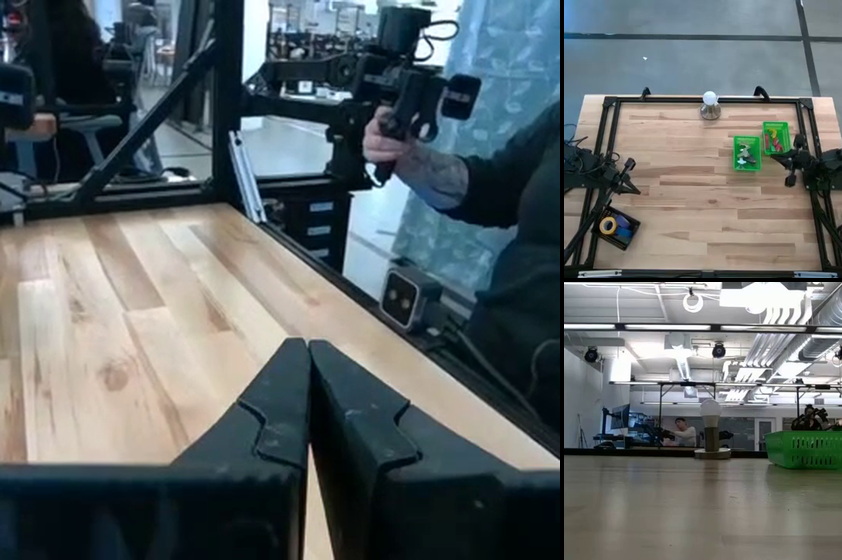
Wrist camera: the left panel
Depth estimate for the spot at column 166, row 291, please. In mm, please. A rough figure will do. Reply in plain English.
Maybe 522 millimetres.
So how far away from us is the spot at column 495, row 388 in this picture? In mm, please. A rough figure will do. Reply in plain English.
I'd say 412 millimetres.
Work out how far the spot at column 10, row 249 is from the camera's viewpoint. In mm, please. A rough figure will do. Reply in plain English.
That's 598 millimetres.
